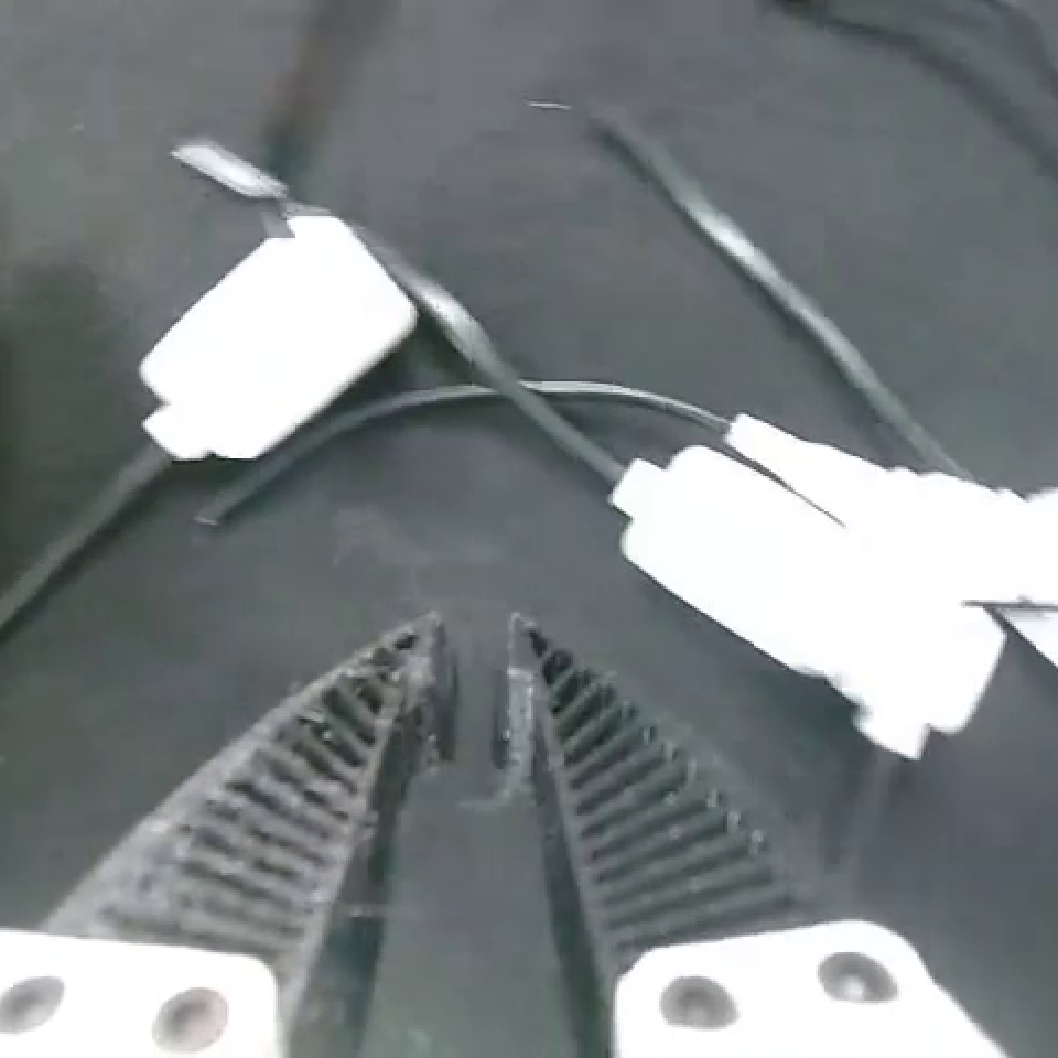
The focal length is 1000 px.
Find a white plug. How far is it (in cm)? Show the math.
Location: (309, 314)
Edge pixels: (158, 444), (371, 258)
Apparent size = sqrt((371 - 158)**2 + (444 - 258)**2) = 283 px
Physical size ~ 6.0 cm
Distance = focal length * physical size / apparent size = 1000 * 6.0 / 283 = 21.2 cm
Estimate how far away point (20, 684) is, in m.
0.223
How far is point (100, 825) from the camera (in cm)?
22.1
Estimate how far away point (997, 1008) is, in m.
0.220
